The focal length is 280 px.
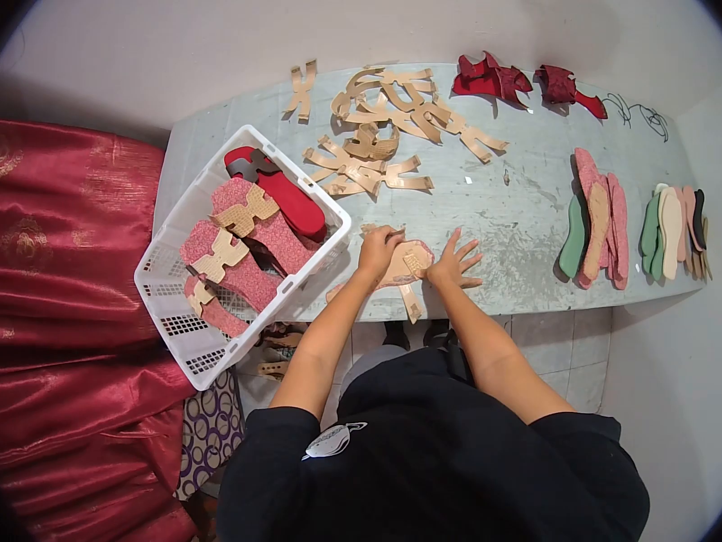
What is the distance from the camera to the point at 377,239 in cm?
51.7

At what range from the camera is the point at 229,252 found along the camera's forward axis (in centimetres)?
43.7

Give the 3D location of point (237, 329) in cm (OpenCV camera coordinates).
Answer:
(-30.4, 14.4, 62.7)

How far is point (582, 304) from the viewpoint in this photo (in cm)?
51.1

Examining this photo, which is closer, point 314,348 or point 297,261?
point 314,348

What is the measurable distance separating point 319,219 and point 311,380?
287mm

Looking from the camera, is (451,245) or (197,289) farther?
(197,289)

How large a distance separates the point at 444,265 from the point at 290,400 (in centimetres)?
35.4

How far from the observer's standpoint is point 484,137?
1.875 ft

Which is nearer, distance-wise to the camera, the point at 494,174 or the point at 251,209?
the point at 251,209

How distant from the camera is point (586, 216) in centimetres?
50.4

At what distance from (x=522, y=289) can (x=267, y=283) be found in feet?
1.781

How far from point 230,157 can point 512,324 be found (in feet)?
4.397

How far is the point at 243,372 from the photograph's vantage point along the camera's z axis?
1.446 meters

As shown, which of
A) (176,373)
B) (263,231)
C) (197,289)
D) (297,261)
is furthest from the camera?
(176,373)

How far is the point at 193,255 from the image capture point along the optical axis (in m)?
0.406

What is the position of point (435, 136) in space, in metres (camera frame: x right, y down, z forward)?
(0.173, -0.318, 0.585)

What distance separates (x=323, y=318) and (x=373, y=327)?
910 mm

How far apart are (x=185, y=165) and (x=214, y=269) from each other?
0.542 m

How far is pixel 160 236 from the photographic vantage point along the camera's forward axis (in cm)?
52.2

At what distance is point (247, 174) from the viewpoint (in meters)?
0.475

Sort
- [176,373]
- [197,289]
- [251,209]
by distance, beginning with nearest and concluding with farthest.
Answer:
1. [251,209]
2. [197,289]
3. [176,373]

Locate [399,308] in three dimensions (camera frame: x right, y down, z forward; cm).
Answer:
(8.3, 7.9, 58.7)
